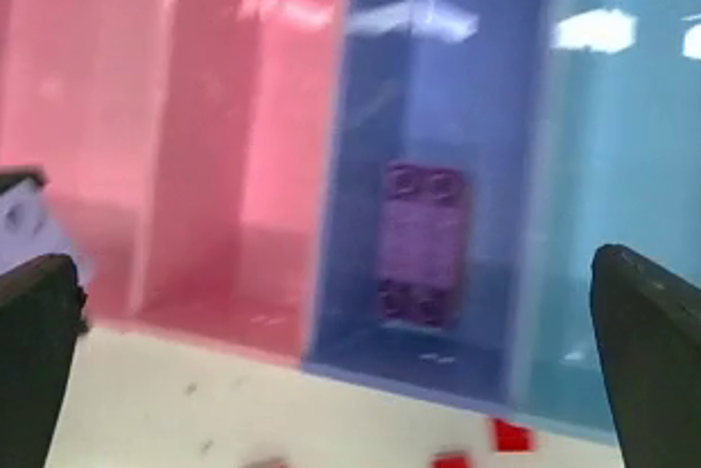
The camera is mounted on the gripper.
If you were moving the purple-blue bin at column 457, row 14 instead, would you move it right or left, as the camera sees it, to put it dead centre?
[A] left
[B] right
A
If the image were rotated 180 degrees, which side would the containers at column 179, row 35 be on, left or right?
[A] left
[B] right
B
